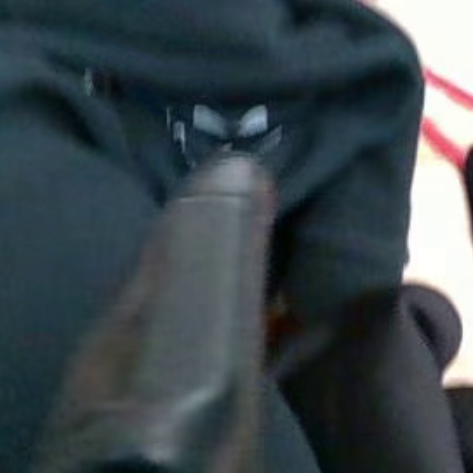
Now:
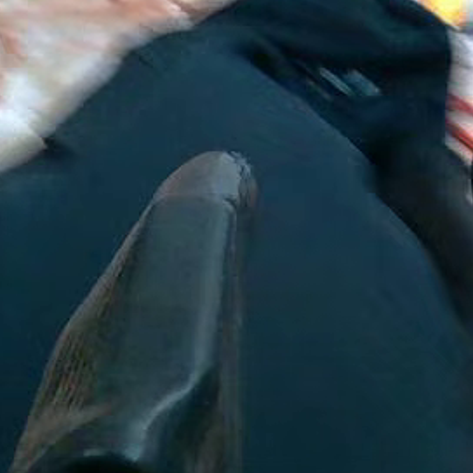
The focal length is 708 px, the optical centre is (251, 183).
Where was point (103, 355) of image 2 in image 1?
on the gripper
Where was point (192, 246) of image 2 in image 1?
on the gripper
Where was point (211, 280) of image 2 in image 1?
on the gripper
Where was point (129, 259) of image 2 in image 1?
on the gripper
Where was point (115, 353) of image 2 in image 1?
on the gripper
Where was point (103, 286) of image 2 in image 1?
on the gripper
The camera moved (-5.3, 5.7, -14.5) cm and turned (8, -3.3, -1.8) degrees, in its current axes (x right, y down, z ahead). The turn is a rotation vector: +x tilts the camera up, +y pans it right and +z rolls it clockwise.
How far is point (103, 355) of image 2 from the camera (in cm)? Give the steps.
Match in image 1: it moves with the camera, so can't triangulate
Estimated depth ≈ 5.9 cm
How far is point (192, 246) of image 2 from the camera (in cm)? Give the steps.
Match in image 1: it moves with the camera, so can't triangulate
Estimated depth ≈ 6.8 cm
